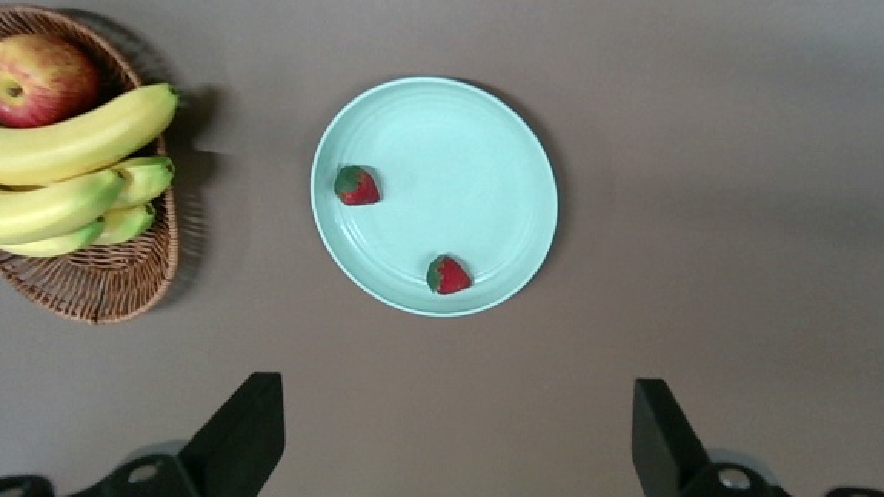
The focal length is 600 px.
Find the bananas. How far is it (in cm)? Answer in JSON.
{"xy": [86, 137], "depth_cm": 43.3}
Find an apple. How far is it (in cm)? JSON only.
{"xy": [46, 77], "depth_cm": 43.4}
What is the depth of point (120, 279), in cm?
55.1
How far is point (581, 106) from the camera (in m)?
0.455
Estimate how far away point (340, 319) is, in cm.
54.4
